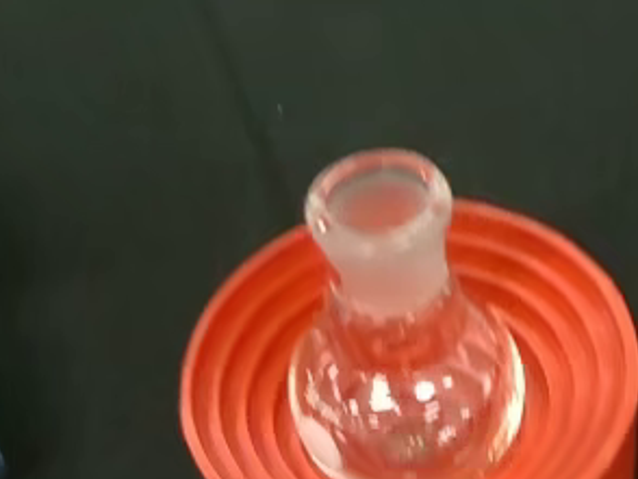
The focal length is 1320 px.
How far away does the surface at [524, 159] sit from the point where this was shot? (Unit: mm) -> 378 mm.
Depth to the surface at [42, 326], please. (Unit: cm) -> 36.4 cm.
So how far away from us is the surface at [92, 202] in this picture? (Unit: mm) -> 394 mm.
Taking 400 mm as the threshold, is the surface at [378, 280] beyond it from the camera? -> Nope.
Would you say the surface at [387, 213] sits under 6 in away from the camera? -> Nope.
